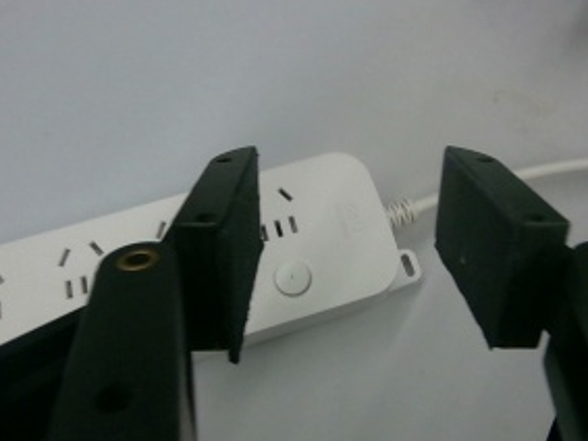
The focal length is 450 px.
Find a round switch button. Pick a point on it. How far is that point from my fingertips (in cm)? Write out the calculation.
Where the fingertips would meet: pixel (360, 212), depth: about 11.2 cm
Round switch button: pixel (294, 277), depth: about 18.6 cm
Ahead = object depth - fingertip depth = 18.6 - 11.2 = 7.4 cm
Right of the fingertips: about -2.1 cm
Down from the fingertips: about 2.8 cm
Distance = sqrt(ahead^2 + right^2 + down^2) = sqrt(7.4^2 + (-2.1)^2 + 2.8^2) = 8.2 cm
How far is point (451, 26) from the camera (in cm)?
27.0
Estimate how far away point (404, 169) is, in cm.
23.7
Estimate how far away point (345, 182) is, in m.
0.20
